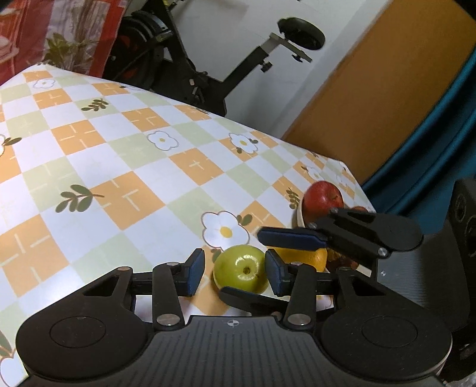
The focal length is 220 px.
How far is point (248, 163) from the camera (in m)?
0.342
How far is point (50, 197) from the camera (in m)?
0.146
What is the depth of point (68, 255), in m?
0.131
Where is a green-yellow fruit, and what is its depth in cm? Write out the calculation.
Position in the image: (238, 268)
Endpoints: (239, 288), (244, 244)
Size in pixels = sqrt((244 - 239)**2 + (288 - 244)**2) = 44 px
Physical size ~ 3.2 cm
Depth = focal length * physical size / size in pixels = 220 * 3.2 / 44 = 16.0 cm
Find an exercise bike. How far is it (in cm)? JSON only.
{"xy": [136, 62], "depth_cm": 83.6}
